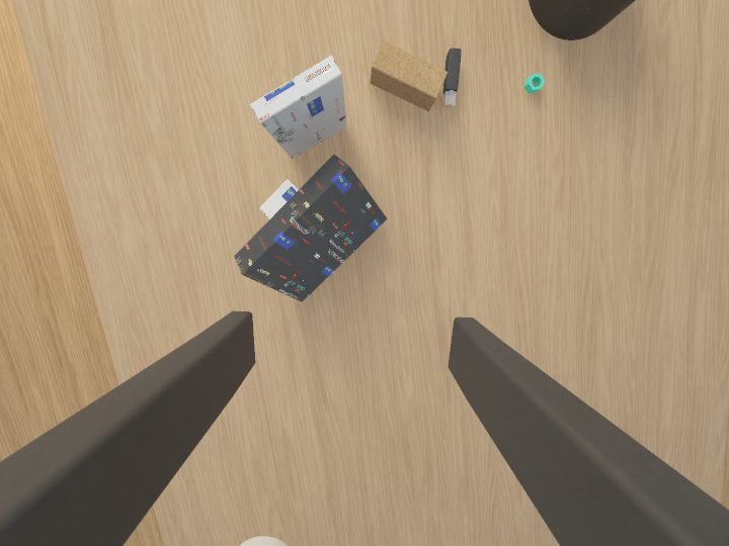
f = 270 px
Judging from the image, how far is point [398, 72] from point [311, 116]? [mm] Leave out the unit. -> 110
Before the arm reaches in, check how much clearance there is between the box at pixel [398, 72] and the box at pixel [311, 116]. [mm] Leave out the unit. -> 48
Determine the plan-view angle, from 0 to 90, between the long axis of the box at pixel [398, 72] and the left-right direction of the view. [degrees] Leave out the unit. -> 23
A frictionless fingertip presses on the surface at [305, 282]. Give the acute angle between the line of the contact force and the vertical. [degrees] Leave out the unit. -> 47
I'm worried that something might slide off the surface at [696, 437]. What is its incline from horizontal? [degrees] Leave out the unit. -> 0
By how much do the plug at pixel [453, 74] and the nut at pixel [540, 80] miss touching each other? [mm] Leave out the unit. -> 81
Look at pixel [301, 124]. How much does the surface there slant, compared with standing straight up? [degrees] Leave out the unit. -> 0
